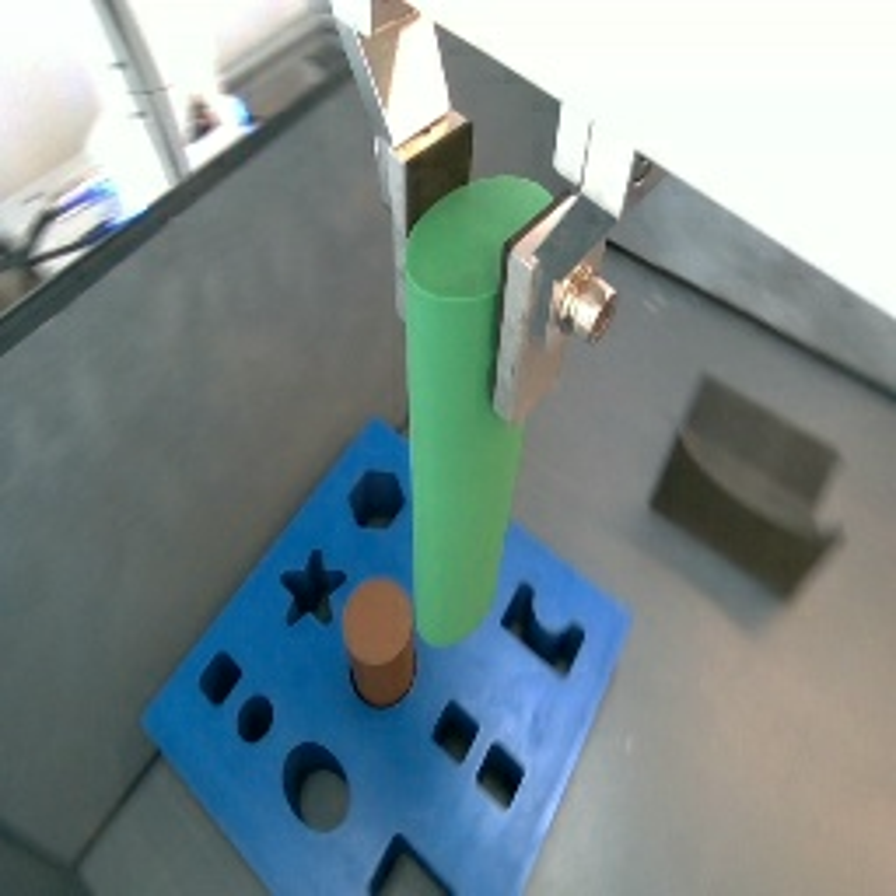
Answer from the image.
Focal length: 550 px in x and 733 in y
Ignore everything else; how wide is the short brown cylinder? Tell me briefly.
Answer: Around 35 millimeters, I'd say.
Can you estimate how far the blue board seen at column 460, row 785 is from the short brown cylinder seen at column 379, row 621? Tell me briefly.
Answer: Around 88 millimeters, point to point.
